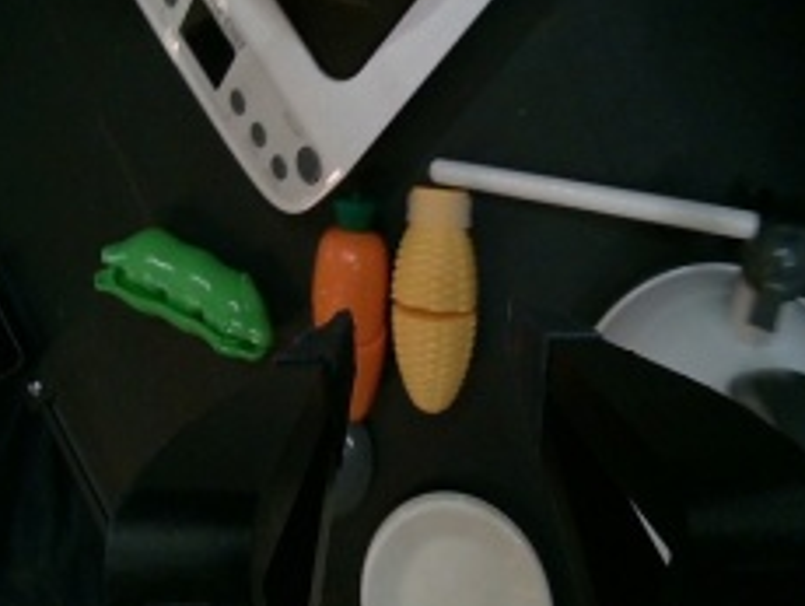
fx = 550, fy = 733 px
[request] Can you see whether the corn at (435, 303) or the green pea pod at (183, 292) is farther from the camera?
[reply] The green pea pod
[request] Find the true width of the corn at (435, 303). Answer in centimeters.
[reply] About 3.9 centimeters
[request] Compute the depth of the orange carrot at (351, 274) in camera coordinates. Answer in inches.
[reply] About 10.2 inches
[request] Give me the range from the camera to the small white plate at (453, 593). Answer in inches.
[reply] About 11.9 inches
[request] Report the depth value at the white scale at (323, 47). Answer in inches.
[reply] About 10.5 inches
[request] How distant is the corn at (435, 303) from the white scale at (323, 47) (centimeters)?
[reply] About 10.8 centimeters
